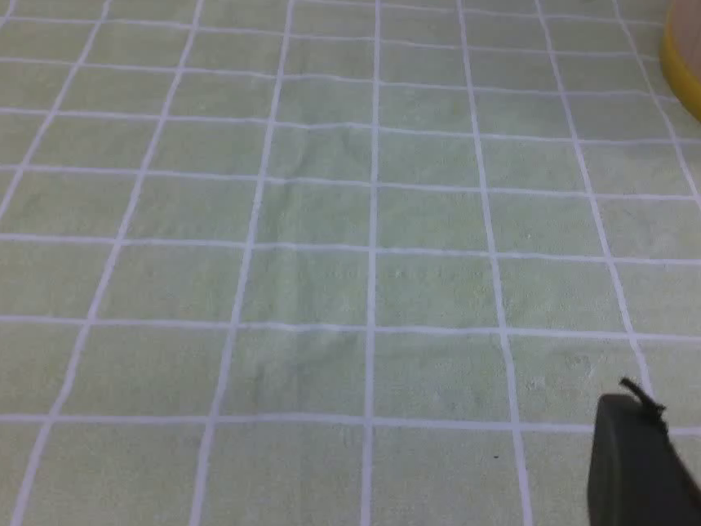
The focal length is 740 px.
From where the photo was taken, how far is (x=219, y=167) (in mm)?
318

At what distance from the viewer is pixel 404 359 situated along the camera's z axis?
0.823 feet

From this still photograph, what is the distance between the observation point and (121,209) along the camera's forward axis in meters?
0.298

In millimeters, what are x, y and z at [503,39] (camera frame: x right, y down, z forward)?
(84, -123, 401)

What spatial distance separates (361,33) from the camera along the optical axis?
0.398 m

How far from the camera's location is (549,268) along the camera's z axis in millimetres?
283

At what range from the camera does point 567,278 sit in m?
0.280

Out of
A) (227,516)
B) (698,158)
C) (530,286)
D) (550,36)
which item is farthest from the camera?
(550,36)

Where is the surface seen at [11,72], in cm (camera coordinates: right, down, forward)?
(-15.6, -8.8, 35.9)

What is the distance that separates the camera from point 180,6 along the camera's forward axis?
1.334 ft

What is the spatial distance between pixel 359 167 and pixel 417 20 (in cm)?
13.4

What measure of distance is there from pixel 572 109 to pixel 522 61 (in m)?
0.046

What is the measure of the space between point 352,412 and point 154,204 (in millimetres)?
124

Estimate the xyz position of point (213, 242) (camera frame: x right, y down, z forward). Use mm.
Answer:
(-52, -8, 287)

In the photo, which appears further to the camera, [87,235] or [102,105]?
[102,105]

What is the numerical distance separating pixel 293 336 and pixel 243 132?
4.63 inches

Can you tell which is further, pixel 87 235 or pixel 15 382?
pixel 87 235

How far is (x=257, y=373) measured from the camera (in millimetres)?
246

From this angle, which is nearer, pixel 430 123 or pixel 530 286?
pixel 530 286

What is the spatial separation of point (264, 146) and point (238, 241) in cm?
5.9

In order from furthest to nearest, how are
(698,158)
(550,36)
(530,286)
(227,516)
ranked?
(550,36)
(698,158)
(530,286)
(227,516)

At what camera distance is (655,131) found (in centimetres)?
34.7

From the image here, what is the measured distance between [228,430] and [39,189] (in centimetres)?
13.9
